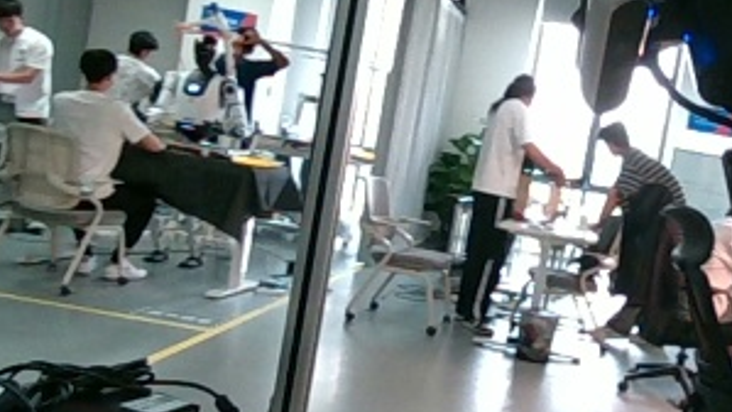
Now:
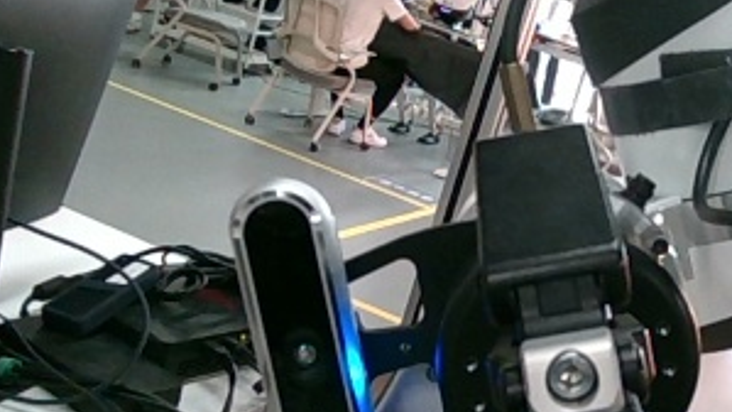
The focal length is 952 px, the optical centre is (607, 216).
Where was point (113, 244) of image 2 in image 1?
out of view
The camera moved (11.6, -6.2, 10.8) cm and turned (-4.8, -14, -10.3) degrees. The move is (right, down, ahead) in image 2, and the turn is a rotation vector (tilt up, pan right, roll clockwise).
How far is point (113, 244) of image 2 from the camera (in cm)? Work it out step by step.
Match in image 1: out of view, so can't triangulate
Depth by eye ≈ 132.0 cm
